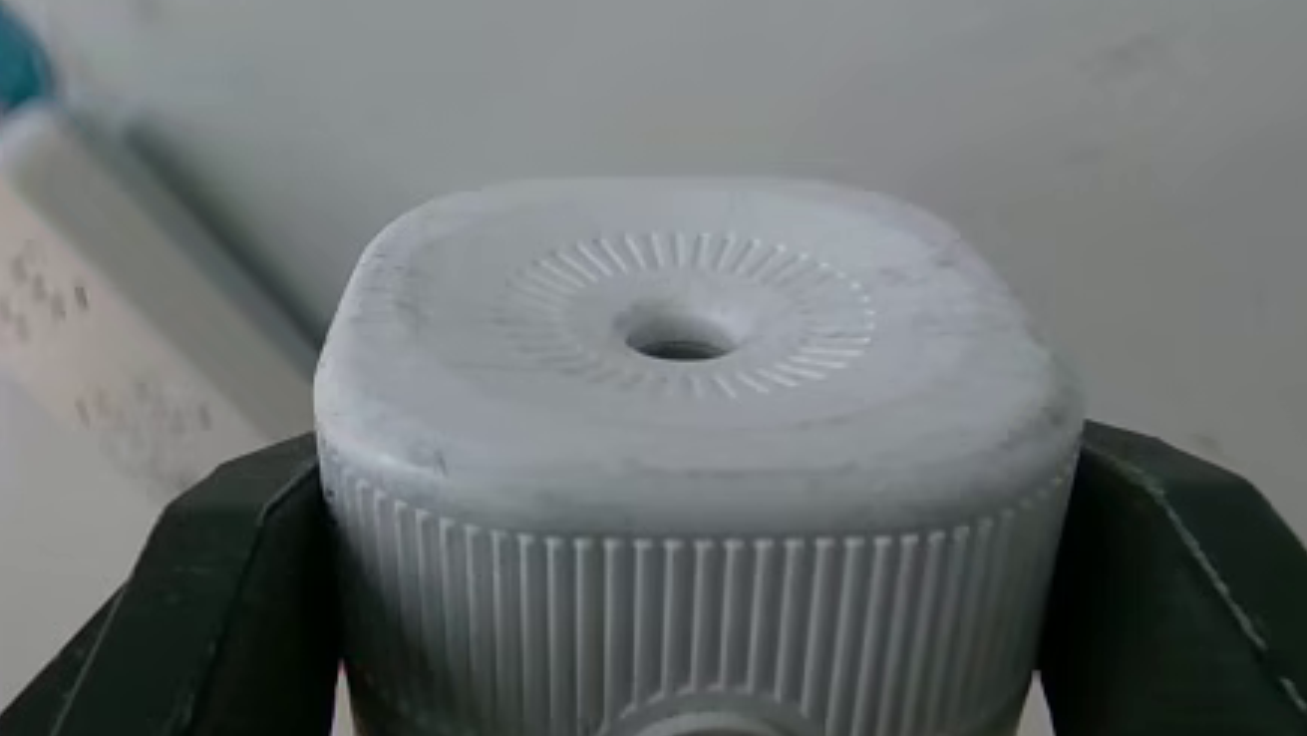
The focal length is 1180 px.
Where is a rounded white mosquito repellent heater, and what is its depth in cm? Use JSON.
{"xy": [692, 519], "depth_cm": 6.9}
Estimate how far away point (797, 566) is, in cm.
7.0
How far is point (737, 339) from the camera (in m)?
0.09
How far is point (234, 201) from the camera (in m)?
0.29
